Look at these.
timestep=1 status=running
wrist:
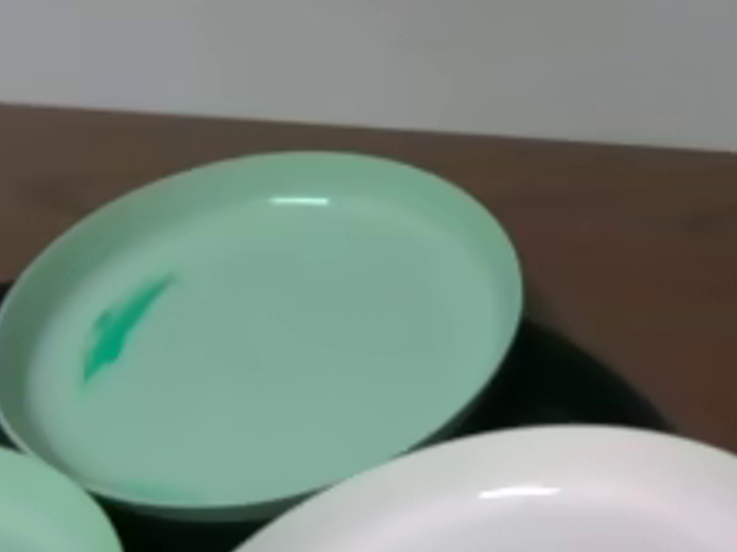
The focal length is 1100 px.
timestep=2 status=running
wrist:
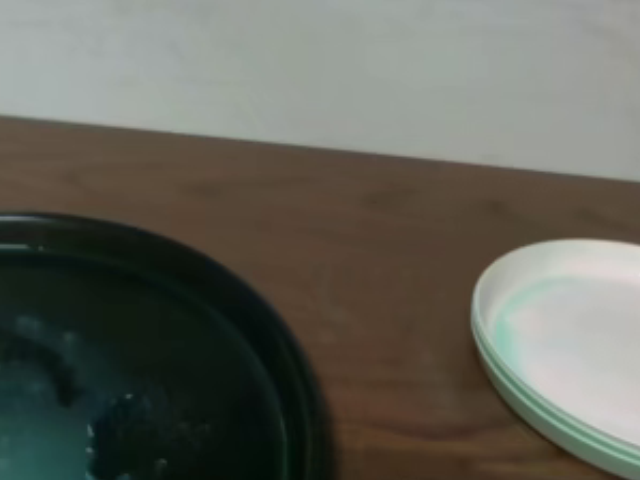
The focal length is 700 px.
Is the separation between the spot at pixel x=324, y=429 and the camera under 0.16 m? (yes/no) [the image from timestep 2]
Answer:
No
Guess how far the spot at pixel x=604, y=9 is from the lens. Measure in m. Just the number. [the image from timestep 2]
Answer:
0.544
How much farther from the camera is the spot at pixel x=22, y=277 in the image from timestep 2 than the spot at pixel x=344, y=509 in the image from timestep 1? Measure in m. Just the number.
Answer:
0.083
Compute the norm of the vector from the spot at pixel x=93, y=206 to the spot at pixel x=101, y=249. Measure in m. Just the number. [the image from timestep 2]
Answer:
0.082
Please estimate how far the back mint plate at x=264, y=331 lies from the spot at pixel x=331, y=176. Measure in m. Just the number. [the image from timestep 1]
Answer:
0.081
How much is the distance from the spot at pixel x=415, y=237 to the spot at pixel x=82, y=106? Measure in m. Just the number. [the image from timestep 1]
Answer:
0.315
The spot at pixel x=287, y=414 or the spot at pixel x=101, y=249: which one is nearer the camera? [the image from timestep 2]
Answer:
spot at pixel x=287, y=414
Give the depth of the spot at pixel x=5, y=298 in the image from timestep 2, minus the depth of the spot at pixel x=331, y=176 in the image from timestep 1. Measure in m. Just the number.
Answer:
-0.080
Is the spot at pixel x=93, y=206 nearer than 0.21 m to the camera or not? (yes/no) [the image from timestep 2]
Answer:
No
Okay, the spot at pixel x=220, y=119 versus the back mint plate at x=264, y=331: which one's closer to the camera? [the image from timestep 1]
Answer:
back mint plate at x=264, y=331
